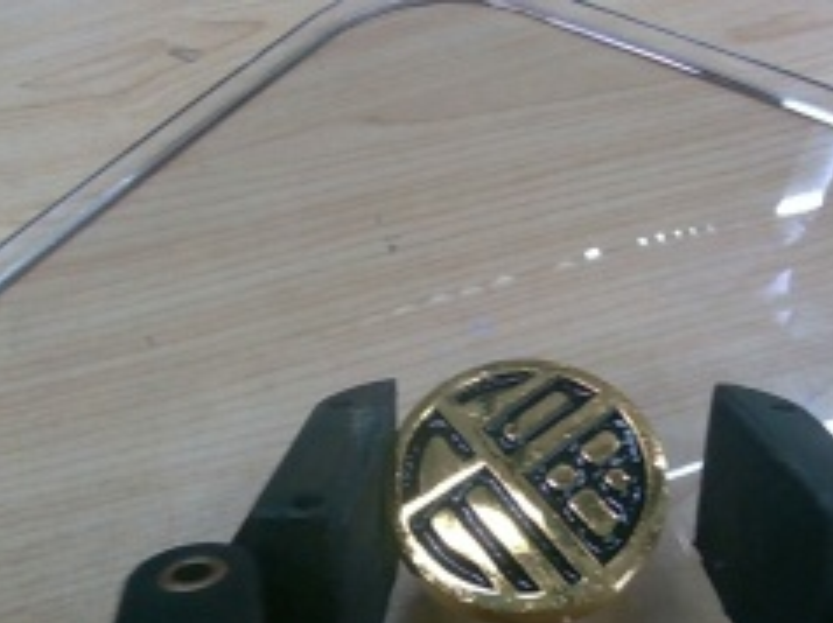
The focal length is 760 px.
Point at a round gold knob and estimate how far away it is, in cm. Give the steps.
Location: (530, 491)
Edge pixels: (397, 491), (663, 491)
Size in the image = 663 - 397 = 266 px
True size ≈ 2.7 cm
Distance from the camera = focal length × true size / size in the image = 760 × 2.7 / 266 = 7.7 cm
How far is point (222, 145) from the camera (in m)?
0.173
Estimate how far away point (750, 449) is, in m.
0.086
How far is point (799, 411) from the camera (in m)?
0.090
